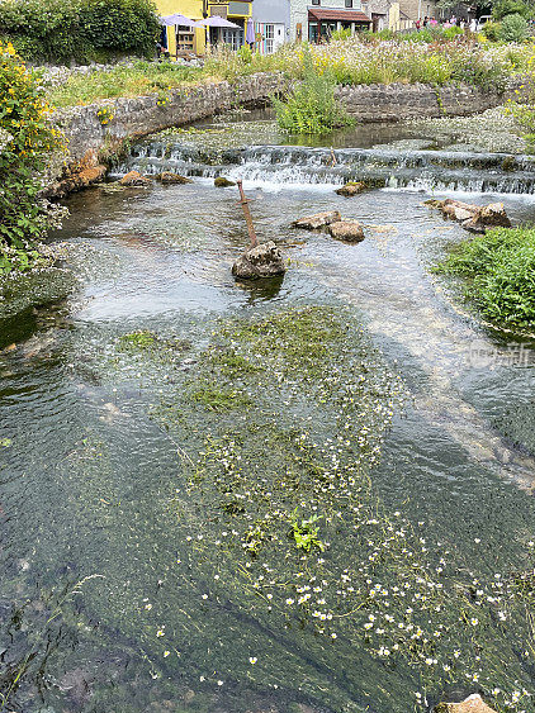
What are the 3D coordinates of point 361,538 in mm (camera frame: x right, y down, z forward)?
(710, 1367, 5030)

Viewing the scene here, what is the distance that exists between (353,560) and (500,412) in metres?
2.65

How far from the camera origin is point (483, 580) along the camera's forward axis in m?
4.63

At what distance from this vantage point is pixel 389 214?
1382 centimetres

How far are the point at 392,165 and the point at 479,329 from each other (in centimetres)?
969

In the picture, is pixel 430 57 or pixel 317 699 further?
pixel 430 57

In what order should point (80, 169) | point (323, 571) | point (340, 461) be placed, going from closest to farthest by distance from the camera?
1. point (323, 571)
2. point (340, 461)
3. point (80, 169)

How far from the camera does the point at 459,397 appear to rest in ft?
22.7

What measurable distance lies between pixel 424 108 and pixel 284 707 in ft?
88.4

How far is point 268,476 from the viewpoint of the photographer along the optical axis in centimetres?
575

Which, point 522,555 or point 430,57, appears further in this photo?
point 430,57

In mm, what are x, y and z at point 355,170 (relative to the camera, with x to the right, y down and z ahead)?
(2212, -4658, 16763)

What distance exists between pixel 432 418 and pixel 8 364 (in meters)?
4.69

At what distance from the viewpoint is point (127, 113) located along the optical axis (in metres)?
18.7

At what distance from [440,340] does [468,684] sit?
16.0ft

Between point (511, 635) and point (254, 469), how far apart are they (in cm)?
247

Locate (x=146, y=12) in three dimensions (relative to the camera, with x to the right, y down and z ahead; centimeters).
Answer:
(-502, -1438, 2849)

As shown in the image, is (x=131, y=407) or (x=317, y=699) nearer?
(x=317, y=699)

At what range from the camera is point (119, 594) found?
4.65m

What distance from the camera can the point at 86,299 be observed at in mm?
9538

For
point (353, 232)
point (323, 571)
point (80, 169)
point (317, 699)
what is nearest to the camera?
point (317, 699)

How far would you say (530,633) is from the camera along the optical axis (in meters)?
4.21

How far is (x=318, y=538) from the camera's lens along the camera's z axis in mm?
5035
